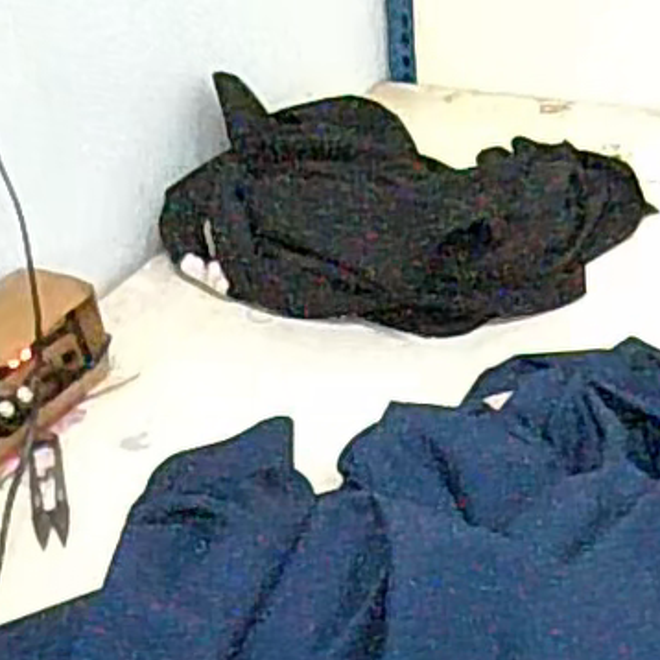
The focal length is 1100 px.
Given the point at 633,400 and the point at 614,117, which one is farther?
the point at 614,117

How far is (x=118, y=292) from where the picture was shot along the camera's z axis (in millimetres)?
957

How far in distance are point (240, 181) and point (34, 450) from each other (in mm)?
315

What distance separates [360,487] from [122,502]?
18.4 cm

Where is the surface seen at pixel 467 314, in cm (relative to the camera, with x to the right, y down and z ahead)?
(11.2, -1.2, 88.7)

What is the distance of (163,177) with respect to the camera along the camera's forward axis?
3.281 feet

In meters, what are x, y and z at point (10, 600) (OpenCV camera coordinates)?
(-0.189, 0.160, 0.657)

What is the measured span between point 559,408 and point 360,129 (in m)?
0.43

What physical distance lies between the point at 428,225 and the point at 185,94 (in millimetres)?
261

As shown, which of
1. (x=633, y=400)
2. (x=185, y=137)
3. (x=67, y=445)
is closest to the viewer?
(x=633, y=400)

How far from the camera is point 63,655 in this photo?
0.55 m

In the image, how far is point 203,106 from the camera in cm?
103.1

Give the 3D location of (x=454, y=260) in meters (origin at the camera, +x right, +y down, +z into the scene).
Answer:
(0.104, -0.057, 0.912)

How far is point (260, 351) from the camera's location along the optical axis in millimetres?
854

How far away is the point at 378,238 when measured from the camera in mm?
921

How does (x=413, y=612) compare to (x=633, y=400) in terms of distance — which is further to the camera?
(x=633, y=400)

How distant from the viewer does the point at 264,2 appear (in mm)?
1099

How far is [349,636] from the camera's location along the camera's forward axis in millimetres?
518

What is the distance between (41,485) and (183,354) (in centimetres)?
16.4

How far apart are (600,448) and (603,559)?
0.280 feet

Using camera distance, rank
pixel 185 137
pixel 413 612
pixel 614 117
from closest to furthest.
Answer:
pixel 413 612 < pixel 185 137 < pixel 614 117

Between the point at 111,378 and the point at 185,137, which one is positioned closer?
the point at 111,378

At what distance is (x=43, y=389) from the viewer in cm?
79.2
